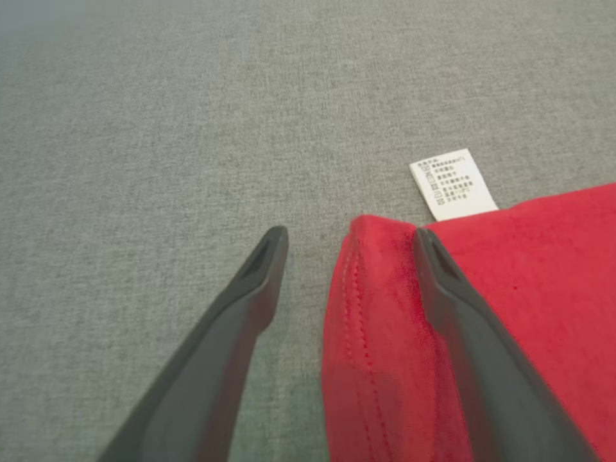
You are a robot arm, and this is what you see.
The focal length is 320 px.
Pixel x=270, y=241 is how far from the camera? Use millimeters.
Approximately 97 mm.
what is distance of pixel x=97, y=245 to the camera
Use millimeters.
Approximately 133 mm.
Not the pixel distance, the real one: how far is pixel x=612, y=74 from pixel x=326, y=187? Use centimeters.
Approximately 15.6 cm.
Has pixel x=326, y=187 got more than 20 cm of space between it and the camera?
Nope.
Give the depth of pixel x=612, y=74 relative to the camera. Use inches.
Approximately 5.2 in.
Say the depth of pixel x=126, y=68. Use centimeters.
Approximately 18.4 cm.
